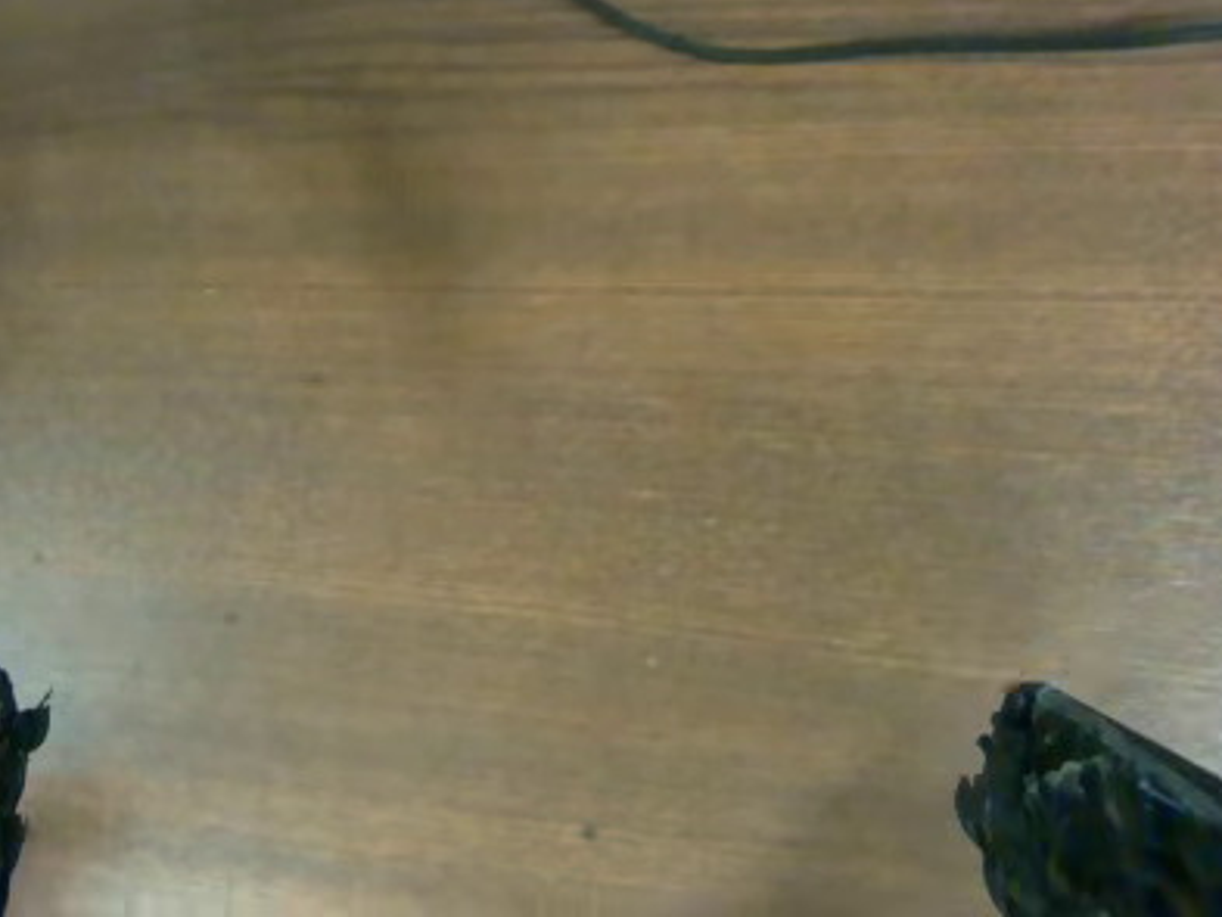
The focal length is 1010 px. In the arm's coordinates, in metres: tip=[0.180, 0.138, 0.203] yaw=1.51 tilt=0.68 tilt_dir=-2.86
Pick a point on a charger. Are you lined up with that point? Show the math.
Charger: pixel (834, 51)
Where the gripper would land if lowered vertically: (712, 621)
Offset right in the image ≈ 0.045 m
Offset up in the image ≈ 0.180 m
Image right, in the arm's axes = (cos(yaw), sin(yaw)) = (cos(1.51), sin(1.51)) = (0.061, 0.998)
Image up, in the arm's axes = (-sin(yaw), cos(yaw)) = (-0.998, 0.061)
Move = offset right · image right + offset up · image up = 0.045 · (0.061, 0.998) + 0.180 · (-0.998, 0.061) = (-0.177, 0.056) m
New position = tip + move = (0.180, 0.138) + (-0.177, 0.056) = (0.003, 0.194) m
Length of the move = √((-0.177)² + 0.056²) = 0.186 m
Lined up (within 0.02 m)? 0.186 ≥ 0.02, so no
